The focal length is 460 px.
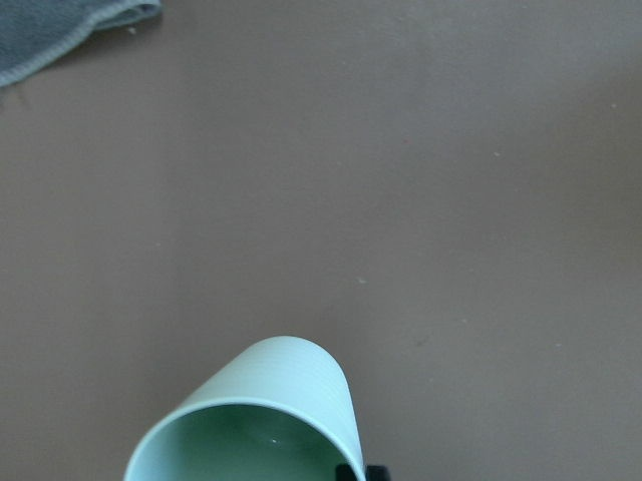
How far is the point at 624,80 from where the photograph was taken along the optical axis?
8.80 inches

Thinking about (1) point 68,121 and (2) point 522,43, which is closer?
(2) point 522,43

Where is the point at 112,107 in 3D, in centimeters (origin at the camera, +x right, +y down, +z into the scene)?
(-11.1, -6.9, 24.5)

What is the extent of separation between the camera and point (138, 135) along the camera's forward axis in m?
0.24

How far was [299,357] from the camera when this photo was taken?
0.21 meters

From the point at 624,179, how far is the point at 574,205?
27 mm

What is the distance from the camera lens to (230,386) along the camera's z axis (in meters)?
0.17

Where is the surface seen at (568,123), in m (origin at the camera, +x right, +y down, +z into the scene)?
(0.120, -0.056, 0.227)

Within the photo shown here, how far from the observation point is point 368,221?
0.24 metres

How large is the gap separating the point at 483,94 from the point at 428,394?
15.4 centimetres

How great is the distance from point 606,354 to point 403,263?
0.11 m

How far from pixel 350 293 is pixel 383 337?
28mm

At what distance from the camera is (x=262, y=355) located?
210 mm

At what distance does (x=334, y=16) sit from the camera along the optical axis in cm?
23.3

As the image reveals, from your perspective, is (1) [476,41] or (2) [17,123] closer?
(1) [476,41]

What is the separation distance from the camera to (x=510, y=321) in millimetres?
234

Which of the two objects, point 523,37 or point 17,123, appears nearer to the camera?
point 523,37

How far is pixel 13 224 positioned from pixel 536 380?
28.9 cm

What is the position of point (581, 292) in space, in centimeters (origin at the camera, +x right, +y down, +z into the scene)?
(12.9, 2.6, 23.0)

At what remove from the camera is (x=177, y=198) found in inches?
9.64

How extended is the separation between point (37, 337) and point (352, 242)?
0.18 meters
